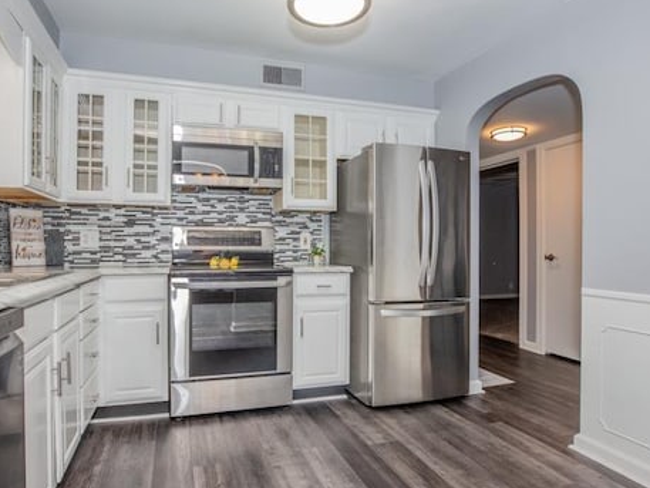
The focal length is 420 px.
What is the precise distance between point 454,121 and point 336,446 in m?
2.62

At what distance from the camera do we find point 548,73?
8.69ft

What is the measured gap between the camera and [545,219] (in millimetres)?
4720

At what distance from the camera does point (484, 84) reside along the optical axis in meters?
3.20

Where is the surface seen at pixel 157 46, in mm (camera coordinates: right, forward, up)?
(-1251, 3089, 1467)

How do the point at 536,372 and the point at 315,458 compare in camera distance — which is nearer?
the point at 315,458

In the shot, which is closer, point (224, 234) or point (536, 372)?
point (224, 234)

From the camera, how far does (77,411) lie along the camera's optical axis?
6.63 feet

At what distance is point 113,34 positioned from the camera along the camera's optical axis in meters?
2.94

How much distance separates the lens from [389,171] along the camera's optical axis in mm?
2883

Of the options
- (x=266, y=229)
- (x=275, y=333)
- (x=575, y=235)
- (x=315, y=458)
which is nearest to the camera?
(x=315, y=458)

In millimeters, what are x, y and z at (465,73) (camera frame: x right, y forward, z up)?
(1108, 3409, 1350)

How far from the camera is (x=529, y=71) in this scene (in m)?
2.80

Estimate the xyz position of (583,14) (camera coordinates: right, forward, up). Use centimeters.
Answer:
(144, 243, 128)

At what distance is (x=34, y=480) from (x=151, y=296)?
4.20 ft

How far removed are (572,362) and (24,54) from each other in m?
4.93

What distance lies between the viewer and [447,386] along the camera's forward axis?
3.01 m

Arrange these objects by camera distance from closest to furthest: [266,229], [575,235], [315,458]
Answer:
[315,458] < [266,229] < [575,235]

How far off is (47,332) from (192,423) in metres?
1.28

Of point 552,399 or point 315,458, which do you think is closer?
point 315,458

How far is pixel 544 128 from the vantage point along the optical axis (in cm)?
445

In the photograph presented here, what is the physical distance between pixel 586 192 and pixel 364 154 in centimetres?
134

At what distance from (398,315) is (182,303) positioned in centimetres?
143
